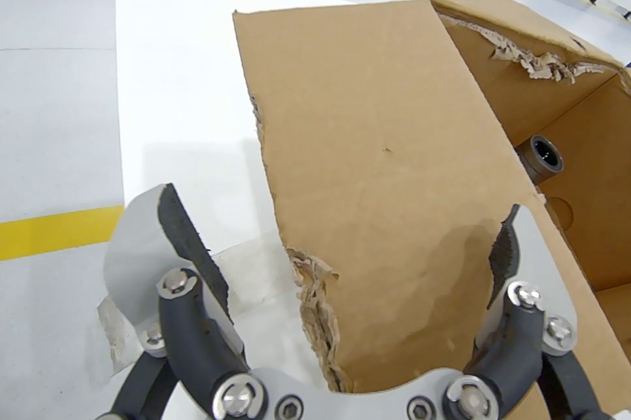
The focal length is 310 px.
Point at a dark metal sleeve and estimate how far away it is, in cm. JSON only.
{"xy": [541, 157], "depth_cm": 36.0}
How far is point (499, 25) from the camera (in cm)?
23.7
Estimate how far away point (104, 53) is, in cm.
101.9
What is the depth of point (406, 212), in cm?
12.7
